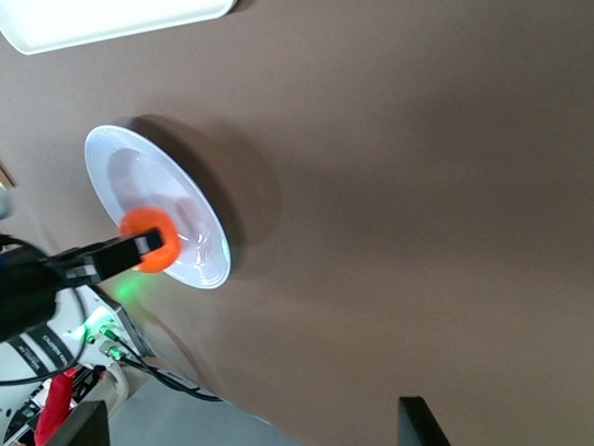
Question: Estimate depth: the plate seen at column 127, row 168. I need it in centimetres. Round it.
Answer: 57 cm

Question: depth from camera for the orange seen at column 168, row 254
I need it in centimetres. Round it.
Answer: 53 cm

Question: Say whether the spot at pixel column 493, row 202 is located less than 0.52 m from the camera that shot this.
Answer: yes

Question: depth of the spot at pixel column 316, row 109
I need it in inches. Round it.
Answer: 14 in

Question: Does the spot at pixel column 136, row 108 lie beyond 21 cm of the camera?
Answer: yes

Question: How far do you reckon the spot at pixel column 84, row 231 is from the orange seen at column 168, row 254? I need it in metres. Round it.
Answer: 0.38 m

